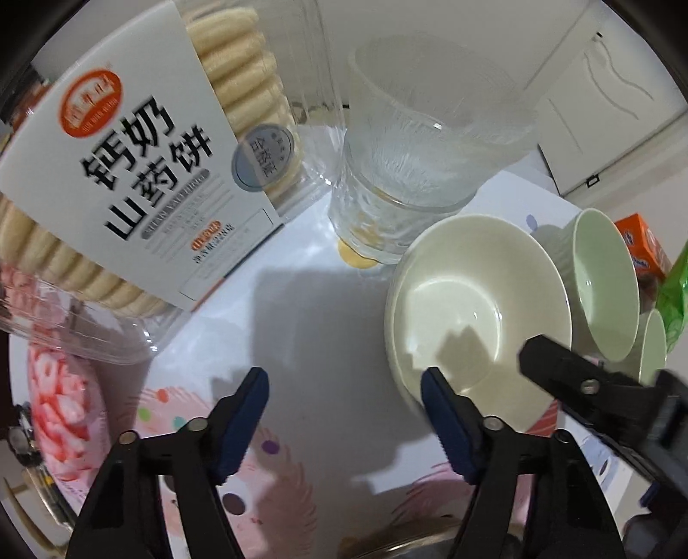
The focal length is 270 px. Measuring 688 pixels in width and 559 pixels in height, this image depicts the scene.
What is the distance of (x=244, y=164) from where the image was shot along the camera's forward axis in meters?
0.111

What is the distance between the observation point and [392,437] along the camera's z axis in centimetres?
15.4

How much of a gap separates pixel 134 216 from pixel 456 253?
164 millimetres

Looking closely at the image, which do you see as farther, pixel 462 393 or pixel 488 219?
pixel 462 393

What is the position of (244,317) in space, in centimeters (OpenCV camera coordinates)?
(-6.3, 0.9, 15.7)

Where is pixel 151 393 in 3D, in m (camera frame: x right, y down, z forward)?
(-0.139, 0.065, 0.144)

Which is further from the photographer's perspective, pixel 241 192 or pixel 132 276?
pixel 241 192

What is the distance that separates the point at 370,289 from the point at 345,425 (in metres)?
0.087

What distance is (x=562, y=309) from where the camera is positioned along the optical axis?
0.114 m

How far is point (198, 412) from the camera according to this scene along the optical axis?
0.479 ft

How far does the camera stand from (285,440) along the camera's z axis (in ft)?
0.488

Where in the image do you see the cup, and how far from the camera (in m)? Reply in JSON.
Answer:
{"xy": [430, 142], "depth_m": 0.067}

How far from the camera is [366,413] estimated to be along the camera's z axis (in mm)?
155

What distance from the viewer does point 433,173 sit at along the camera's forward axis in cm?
8.4

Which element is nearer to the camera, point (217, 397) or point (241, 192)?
point (241, 192)

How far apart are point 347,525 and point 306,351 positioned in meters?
0.134

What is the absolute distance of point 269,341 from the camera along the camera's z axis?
0.157 metres

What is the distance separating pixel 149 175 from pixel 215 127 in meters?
0.033
